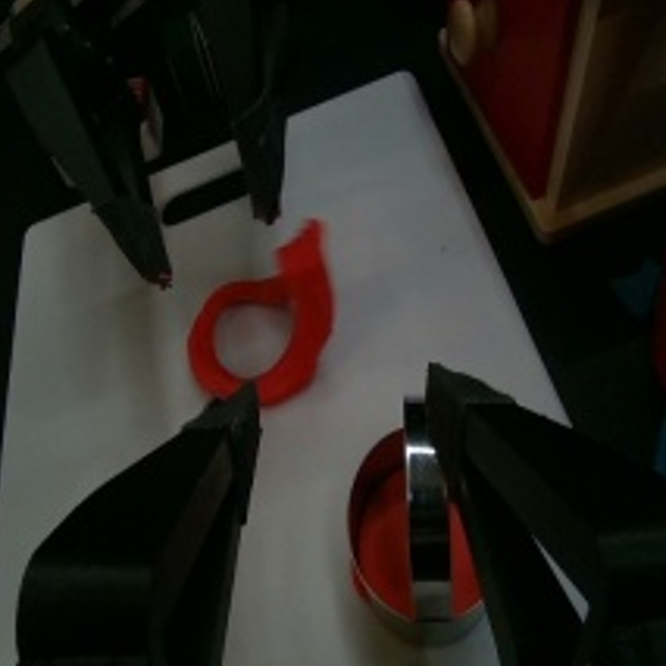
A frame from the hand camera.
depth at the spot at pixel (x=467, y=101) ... 31.6 centimeters
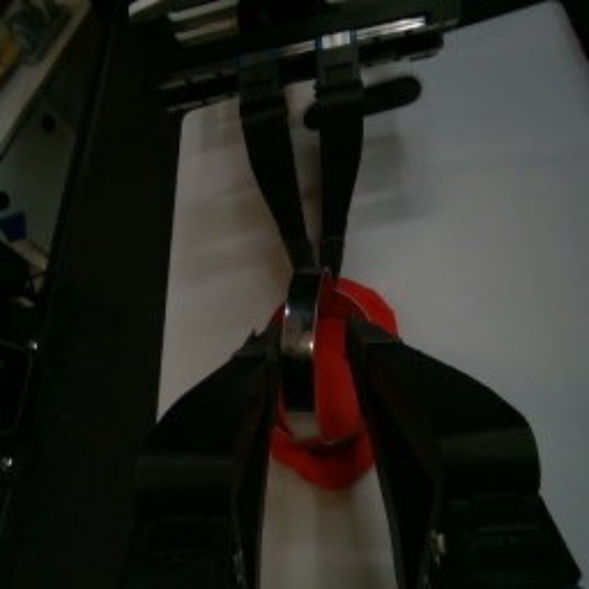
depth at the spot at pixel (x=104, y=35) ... 37.0 centimeters
